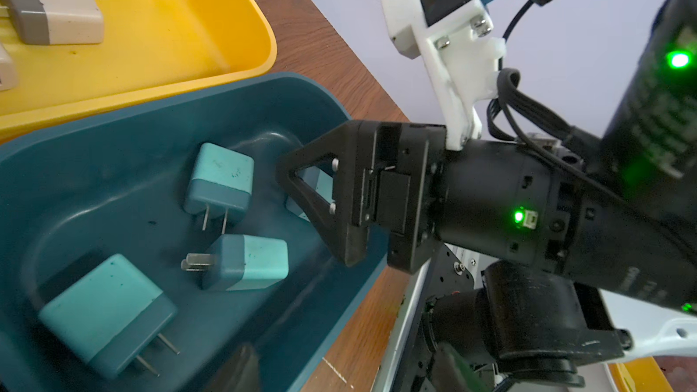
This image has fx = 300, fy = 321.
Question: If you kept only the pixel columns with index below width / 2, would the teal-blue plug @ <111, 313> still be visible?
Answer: yes

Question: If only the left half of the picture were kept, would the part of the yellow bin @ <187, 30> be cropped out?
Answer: no

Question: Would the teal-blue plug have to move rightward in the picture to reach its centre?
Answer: yes

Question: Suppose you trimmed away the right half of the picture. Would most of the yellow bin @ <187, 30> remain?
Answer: yes

